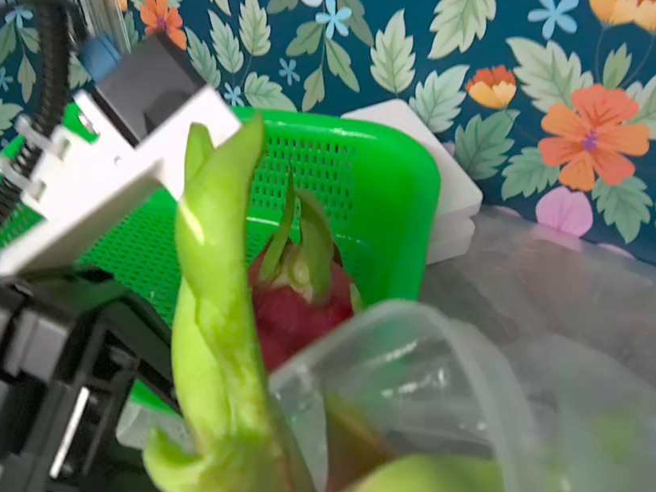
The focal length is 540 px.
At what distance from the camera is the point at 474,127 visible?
523 millimetres

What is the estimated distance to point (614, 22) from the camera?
1.396 feet

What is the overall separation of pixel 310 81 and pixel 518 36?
20.7cm

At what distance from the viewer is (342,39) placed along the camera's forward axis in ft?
1.770

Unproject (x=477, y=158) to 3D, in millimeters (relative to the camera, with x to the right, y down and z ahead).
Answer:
(127, -74, 538)

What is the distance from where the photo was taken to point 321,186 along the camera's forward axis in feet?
1.575

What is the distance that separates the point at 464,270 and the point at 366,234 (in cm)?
8.2

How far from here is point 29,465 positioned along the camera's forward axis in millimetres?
139

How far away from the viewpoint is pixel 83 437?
146 mm

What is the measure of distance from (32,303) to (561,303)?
1.346ft

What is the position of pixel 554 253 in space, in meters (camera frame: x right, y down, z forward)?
(0.174, 0.005, 0.498)

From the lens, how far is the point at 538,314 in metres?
0.457

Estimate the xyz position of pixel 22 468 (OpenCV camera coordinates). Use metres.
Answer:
(-0.087, 0.060, 0.139)

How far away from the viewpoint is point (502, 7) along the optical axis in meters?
0.454

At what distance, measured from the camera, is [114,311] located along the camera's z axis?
0.166 m

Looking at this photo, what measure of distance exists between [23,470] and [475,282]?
0.394 metres
